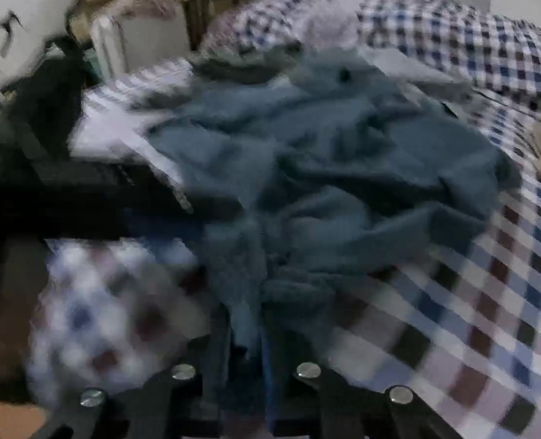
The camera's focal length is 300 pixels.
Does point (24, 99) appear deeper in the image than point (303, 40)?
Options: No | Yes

No

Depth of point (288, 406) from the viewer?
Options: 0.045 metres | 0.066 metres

0.066 metres

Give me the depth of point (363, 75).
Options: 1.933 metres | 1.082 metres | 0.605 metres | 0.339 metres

0.339 metres

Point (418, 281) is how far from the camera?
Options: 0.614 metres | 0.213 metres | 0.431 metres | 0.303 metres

0.213 metres

